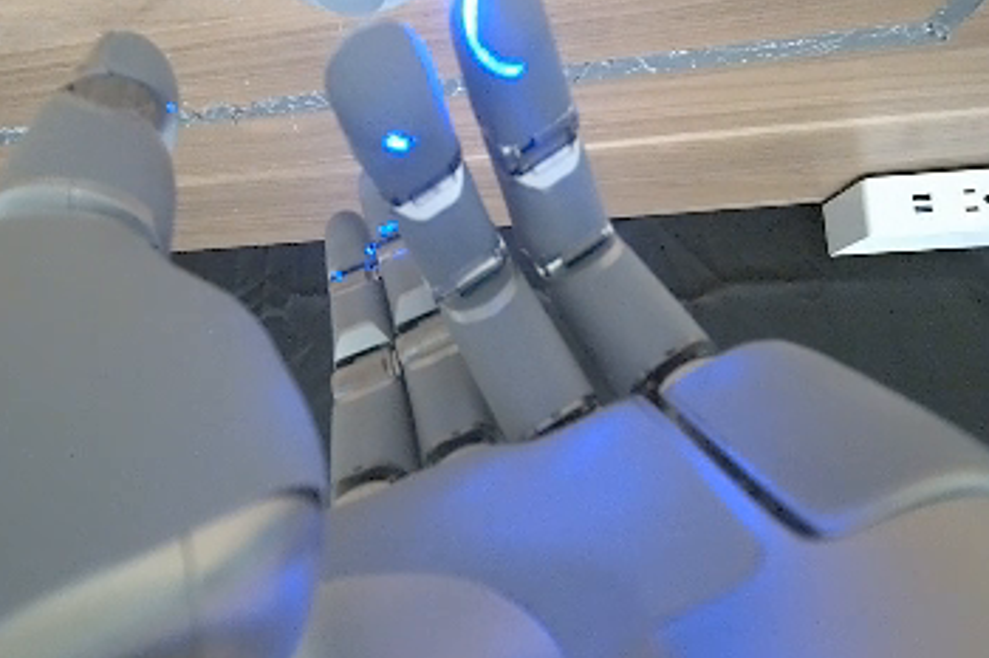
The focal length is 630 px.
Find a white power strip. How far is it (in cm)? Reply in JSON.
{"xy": [973, 207], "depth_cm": 47.6}
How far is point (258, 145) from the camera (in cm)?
39.6
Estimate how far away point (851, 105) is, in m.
0.372
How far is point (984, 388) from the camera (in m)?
0.504
